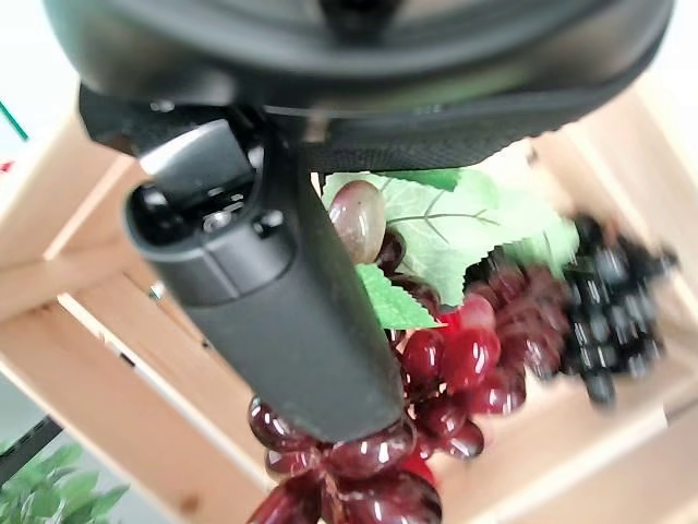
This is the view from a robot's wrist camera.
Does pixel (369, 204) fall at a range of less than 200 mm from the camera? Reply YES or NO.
YES
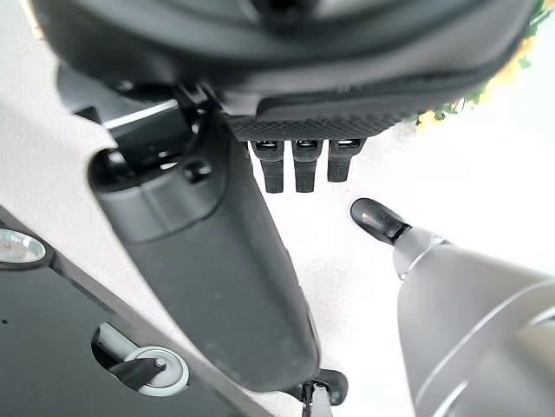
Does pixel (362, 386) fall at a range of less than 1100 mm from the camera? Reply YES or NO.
YES
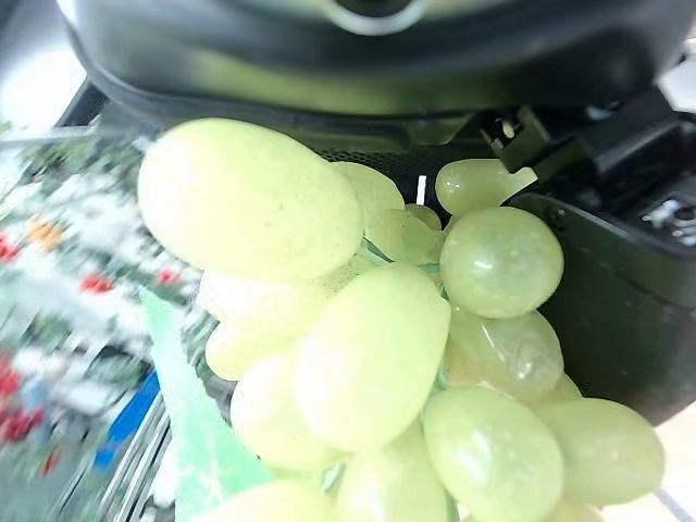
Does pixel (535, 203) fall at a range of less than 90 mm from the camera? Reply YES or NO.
YES
